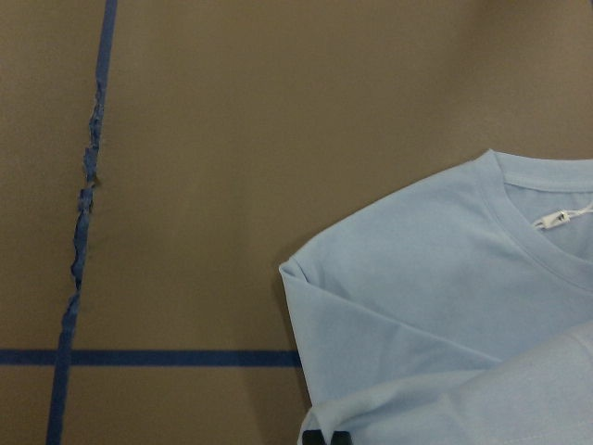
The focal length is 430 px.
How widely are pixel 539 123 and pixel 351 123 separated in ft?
0.462

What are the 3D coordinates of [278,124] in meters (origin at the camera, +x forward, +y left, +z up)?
(0.324, 0.014, 0.075)

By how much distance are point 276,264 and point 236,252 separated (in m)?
0.029

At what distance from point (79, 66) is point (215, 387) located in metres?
0.265

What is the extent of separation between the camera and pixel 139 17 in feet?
1.144

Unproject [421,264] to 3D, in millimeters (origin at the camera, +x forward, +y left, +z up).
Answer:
(293, -84, -27)

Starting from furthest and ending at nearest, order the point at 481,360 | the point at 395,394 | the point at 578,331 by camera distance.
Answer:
the point at 481,360 > the point at 578,331 > the point at 395,394

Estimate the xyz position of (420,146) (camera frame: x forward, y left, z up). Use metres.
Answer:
(0.318, -0.091, 0.058)

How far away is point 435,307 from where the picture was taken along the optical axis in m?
0.285

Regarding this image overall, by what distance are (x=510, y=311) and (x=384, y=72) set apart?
0.196 m

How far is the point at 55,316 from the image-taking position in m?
0.288

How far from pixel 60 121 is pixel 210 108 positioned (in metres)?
0.114

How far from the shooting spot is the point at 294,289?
28.1 cm

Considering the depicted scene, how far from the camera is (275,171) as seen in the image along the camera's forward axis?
314 millimetres

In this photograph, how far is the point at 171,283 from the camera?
0.963ft

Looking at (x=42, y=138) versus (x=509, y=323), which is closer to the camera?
(x=509, y=323)

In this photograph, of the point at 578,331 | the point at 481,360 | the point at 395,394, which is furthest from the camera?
the point at 481,360

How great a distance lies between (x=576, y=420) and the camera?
21.2 centimetres

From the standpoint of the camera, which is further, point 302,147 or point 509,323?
point 302,147

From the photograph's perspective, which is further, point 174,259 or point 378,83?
point 378,83

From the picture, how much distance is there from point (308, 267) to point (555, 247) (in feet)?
0.564

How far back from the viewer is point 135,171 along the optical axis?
1.033 ft

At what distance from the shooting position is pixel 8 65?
0.339 m
